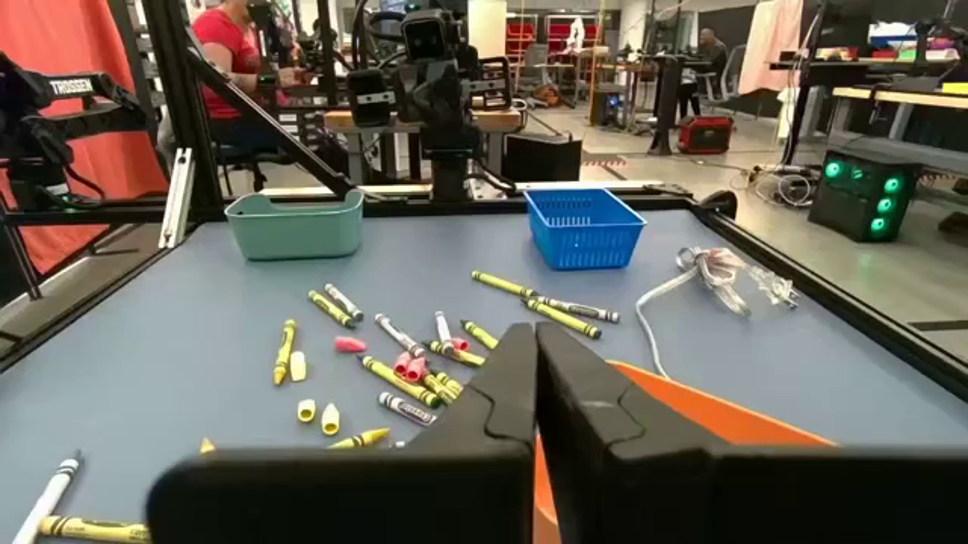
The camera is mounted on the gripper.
If the gripper pulled the long yellow crayon near (280, 369) sideways toward itself, which way would the long yellow crayon near (280, 369) slide, right or left, from the camera's view?
Answer:
right
Is 'go right' good advice for getting the gripper to the long yellow crayon near (280, 369), judging by the camera view?
Answer:
no
